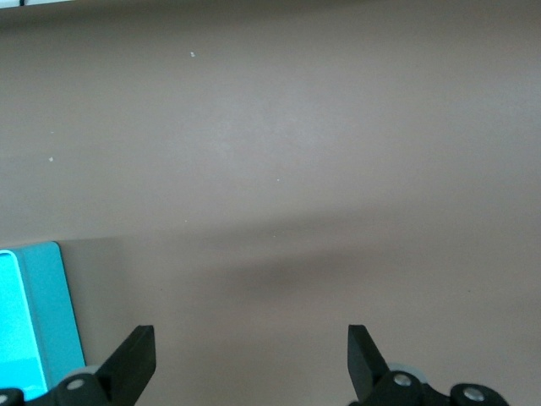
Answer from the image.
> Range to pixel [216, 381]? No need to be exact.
57 centimetres.
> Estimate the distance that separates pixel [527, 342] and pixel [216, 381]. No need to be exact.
55 centimetres.
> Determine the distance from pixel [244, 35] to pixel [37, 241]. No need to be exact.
47 centimetres.
